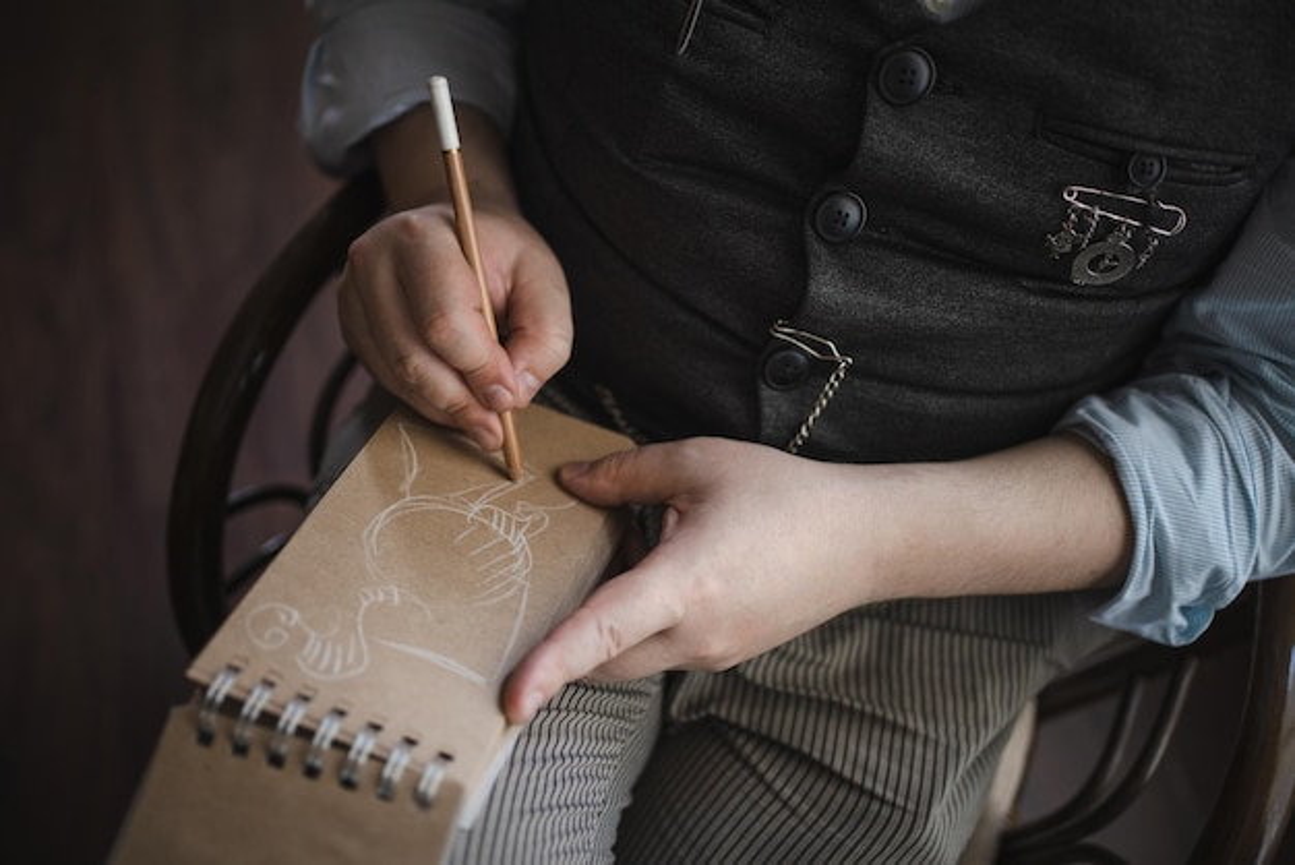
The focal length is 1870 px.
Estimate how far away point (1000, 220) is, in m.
0.74
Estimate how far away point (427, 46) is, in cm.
85.4
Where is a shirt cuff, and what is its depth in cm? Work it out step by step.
Pixel: (1169, 510)
Endpoints: (1147, 381), (1192, 640)
Apparent span = √((1192 - 1147)² + (640 - 381)²) = 263 px
Real span ≈ 10.8 cm
Depth = focal length × real span / apparent span = 1870 × 10.8 / 263 = 76.8 cm
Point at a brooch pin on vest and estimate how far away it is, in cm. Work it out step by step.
Pixel: (1122, 236)
Endpoints: (1047, 249), (1186, 214)
Apparent span = √((1186 - 1047)² + (249 - 214)²) = 143 px
Real span ≈ 5.7 cm
Depth = focal length × real span / apparent span = 1870 × 5.7 / 143 = 74.5 cm
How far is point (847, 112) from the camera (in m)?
0.73
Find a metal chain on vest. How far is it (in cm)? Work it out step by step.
Pixel: (818, 354)
Endpoints: (799, 450), (811, 334)
Apparent span = √((811 - 799)² + (450 - 334)²) = 117 px
Real span ≈ 4.8 cm
Depth = focal length × real span / apparent span = 1870 × 4.8 / 117 = 76.7 cm
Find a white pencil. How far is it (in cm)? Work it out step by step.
Pixel: (470, 241)
Endpoints: (437, 75), (520, 476)
Apparent span = √((520 - 437)² + (476 - 75)²) = 409 px
Real span ≈ 15.3 cm
Depth = focal length × real span / apparent span = 1870 × 15.3 / 409 = 70.0 cm
